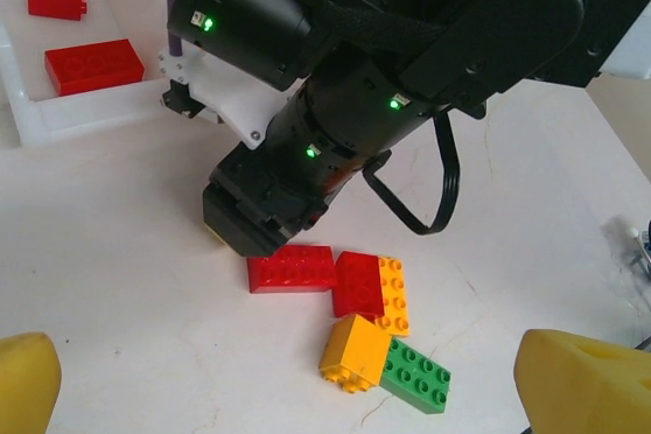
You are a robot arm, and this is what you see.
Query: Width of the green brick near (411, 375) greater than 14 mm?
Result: Yes
